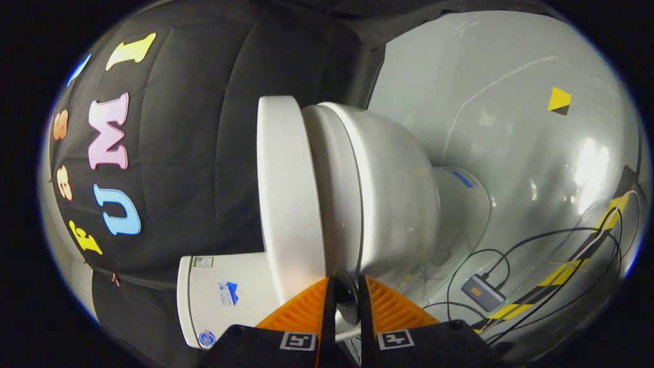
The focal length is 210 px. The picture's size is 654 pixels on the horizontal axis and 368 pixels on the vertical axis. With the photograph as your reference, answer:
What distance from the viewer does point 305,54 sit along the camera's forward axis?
66.3cm

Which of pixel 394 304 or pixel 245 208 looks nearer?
pixel 394 304

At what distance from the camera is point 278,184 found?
0.433ft

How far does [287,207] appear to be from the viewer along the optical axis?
130 mm

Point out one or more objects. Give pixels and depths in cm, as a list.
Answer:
- toilet lid [283,195]: 13.1 cm
- small box [482,292]: 30.7 cm
- floor [509,143]: 30.8 cm
- tank [221,297]: 38.6 cm

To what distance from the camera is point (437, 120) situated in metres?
0.497

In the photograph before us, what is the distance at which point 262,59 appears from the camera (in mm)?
618

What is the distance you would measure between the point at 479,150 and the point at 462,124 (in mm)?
90

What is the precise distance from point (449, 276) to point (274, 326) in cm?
53.1

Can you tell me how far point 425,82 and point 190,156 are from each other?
2.881 ft

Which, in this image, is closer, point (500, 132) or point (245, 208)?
point (500, 132)

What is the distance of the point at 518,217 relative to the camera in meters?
0.292

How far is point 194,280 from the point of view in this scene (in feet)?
1.353

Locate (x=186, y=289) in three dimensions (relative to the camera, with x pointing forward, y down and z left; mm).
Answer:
(375, 298, 369)

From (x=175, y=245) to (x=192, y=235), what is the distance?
148 millimetres

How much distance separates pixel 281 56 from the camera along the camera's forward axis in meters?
0.634

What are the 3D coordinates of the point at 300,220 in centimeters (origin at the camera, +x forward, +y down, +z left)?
(12.9, 2.6, 1.7)

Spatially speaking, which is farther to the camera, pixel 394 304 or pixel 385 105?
pixel 385 105
